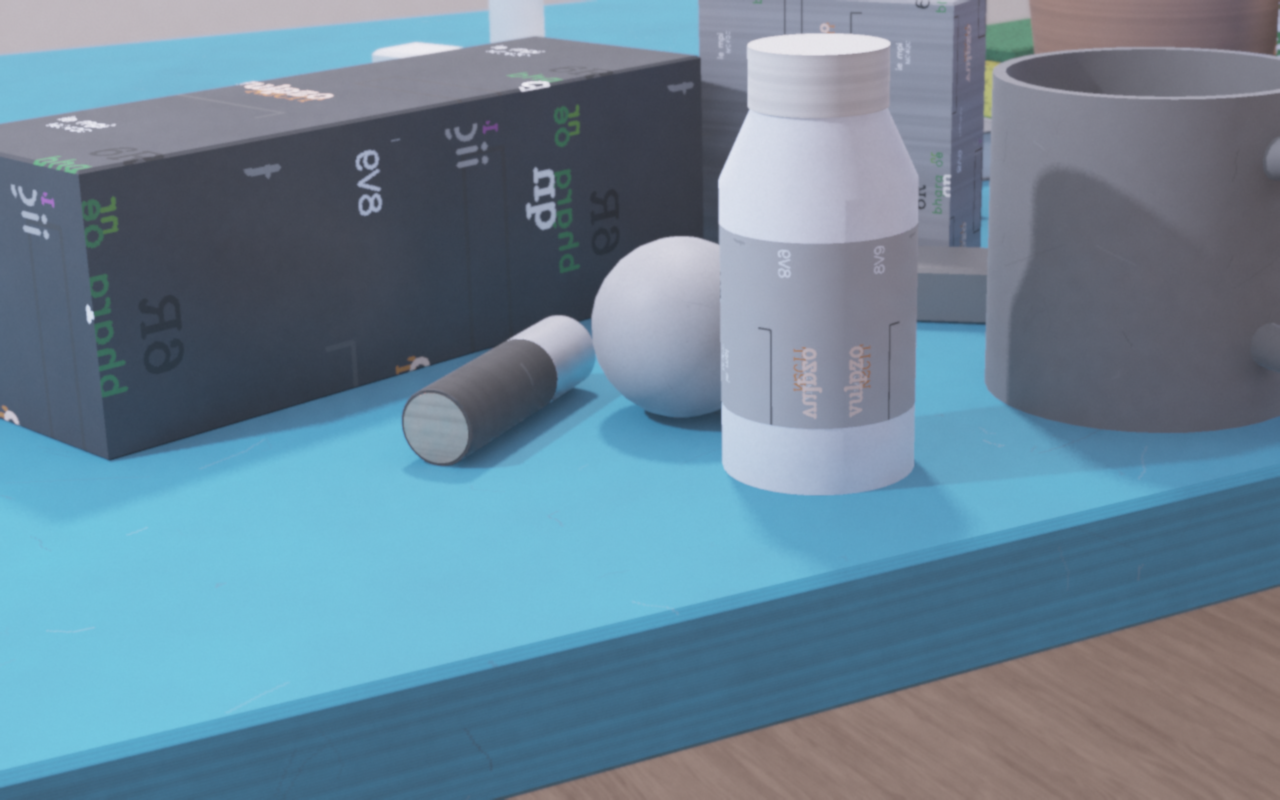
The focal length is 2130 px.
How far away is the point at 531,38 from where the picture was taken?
64.6 cm

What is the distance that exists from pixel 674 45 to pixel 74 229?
0.65m

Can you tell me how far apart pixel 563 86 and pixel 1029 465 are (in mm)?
175

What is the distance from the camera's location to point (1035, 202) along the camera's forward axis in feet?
1.61

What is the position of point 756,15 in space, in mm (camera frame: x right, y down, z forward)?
(34, -111, 614)

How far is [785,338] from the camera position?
1.471 ft

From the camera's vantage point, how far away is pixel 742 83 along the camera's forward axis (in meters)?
0.62

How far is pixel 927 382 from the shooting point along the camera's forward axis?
1.746 feet

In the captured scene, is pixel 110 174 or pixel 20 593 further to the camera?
pixel 110 174

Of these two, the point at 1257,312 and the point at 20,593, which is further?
the point at 1257,312

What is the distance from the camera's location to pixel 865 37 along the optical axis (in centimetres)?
45.6

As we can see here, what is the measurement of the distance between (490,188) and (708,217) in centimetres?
10.2

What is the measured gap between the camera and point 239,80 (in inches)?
39.89

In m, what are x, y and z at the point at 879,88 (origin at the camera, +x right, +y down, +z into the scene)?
(0.050, -0.065, 0.443)

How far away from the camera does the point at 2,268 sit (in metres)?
0.50

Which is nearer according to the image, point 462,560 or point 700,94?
point 462,560

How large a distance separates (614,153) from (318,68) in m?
0.49
